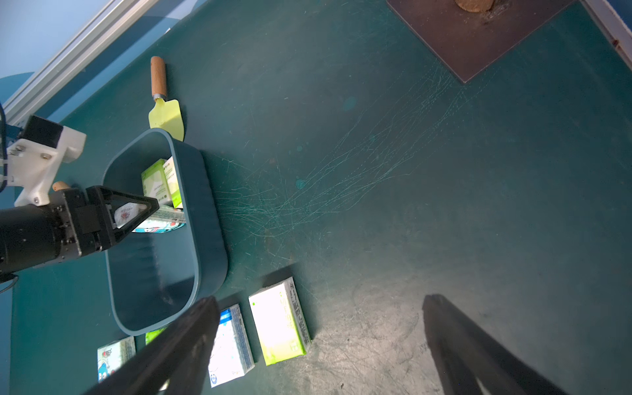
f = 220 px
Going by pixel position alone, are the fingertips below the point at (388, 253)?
yes
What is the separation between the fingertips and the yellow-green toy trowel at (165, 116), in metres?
0.440 metres
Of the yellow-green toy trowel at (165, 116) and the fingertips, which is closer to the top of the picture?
the yellow-green toy trowel at (165, 116)
